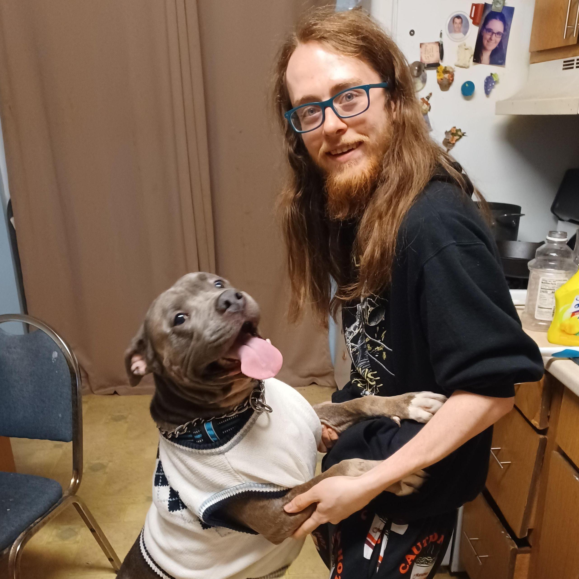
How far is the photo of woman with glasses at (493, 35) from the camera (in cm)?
223.0
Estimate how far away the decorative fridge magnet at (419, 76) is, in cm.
227.3
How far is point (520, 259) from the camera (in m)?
2.207
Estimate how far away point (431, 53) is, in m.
2.260
